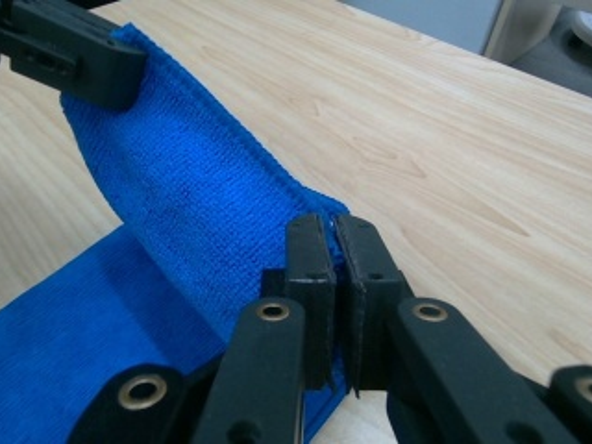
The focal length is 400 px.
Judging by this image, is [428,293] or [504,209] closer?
[428,293]

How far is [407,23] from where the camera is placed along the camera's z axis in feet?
4.879

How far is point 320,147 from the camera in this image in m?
0.293

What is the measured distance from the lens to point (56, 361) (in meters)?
0.183

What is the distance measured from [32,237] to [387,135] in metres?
0.246

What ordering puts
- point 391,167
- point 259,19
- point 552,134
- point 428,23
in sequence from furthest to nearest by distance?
point 428,23
point 259,19
point 552,134
point 391,167

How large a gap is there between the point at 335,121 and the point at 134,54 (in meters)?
0.202

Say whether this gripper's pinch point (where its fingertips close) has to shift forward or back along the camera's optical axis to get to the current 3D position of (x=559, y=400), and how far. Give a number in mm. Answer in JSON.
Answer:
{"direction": "back", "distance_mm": 60}

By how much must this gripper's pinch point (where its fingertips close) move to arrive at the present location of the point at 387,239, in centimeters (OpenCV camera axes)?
(4.6, 0.4, 12.5)

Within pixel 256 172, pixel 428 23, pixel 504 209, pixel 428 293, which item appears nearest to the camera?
pixel 256 172

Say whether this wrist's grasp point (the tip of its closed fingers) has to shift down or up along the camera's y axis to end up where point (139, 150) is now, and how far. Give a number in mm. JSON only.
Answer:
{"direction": "up", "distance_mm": 31}

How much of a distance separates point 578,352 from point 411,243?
3.74 inches

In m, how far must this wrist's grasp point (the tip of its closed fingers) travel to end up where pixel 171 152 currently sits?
0.062

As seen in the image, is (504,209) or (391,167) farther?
(391,167)

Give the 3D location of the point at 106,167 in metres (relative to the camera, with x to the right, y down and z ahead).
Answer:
(-0.070, -0.020, 0.148)

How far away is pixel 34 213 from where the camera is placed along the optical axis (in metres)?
0.246

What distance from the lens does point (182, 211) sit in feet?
0.418

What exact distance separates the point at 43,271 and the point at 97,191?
0.207ft

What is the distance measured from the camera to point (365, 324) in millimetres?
73

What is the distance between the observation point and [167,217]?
0.417 feet

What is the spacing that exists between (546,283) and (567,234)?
4.4 centimetres

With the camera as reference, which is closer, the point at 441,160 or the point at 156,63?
the point at 156,63

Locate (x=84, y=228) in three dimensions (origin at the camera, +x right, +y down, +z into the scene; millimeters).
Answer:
(-127, 4, 239)

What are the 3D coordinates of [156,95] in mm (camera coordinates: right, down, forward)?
(-49, -45, 140)

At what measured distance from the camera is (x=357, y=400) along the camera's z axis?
178mm

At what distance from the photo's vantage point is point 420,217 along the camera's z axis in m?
0.249

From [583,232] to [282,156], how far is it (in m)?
0.196
